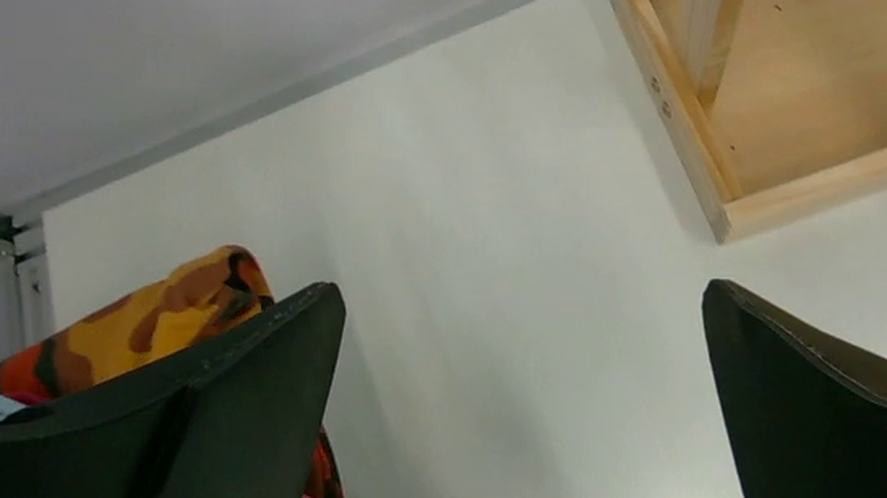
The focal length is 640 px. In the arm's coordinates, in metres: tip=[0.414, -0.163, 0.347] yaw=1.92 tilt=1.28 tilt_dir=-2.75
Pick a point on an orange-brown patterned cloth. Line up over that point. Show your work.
Orange-brown patterned cloth: at (151, 320)
Going straight down, the gripper lands at: (590, 427)
Error right in the picture ~ -0.196 m
Error up in the picture ~ 0.031 m
Picture right, in the arm's axes = (cos(yaw), sin(yaw)) = (cos(1.92), sin(1.92)) = (-0.342, 0.940)
Picture up, in the arm's axes = (-sin(yaw), cos(yaw)) = (-0.940, -0.342)
Move = error right * picture right + error up * picture up = -0.196 * (-0.342, 0.940) + 0.031 * (-0.940, -0.342) = (0.038, -0.195) m
New position = tip + move = (0.414, -0.163) + (0.038, -0.195) = (0.452, -0.358) m
Distance to move = sqrt(0.038**2 + (-0.195)**2) = 0.199 m
Lined up before moving (within 0.02 m)? 0.199 >= 0.02, so no
